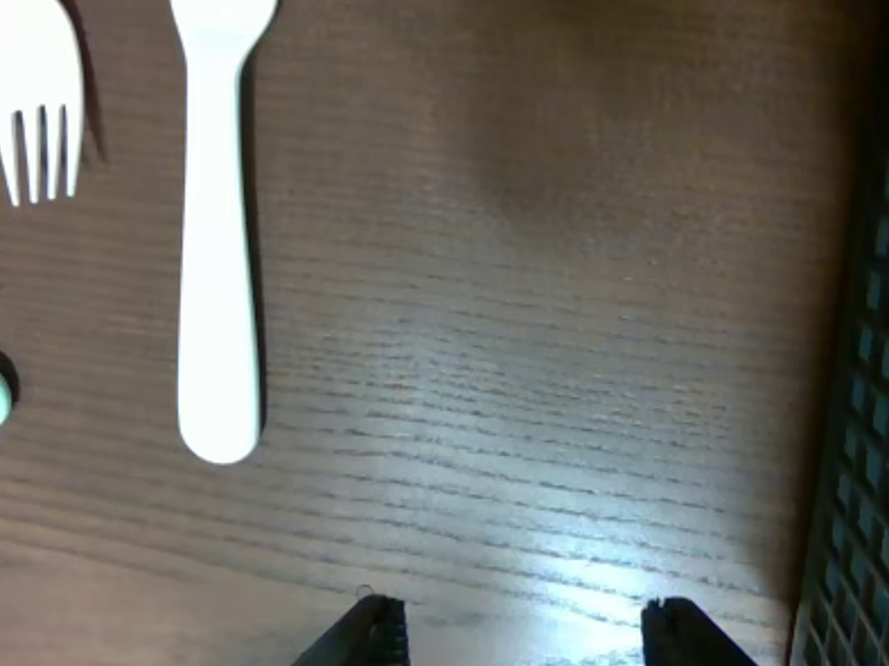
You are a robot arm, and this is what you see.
Someone directly behind the camera, looking where it looks, wants to face the long handle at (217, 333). Should they turn left or right?
a. left b. right
a
If this photo were cut into a left photo and a right photo, which one, left or right, would the long handle mostly fit into?
a. right b. left
b
